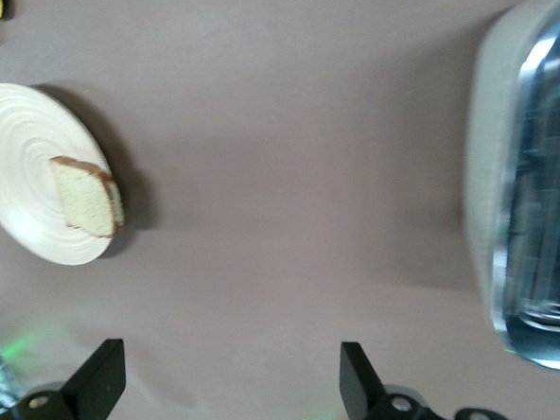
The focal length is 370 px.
Q1. which way to nudge the arm for the bread, left or right
A1. left

Q2. How far does the hand need to go straight ahead to be even with the bread (inches)?
A2. 14.4 inches

Q3. The bread - up or down from the gripper axis in the wrist image?
A3. up

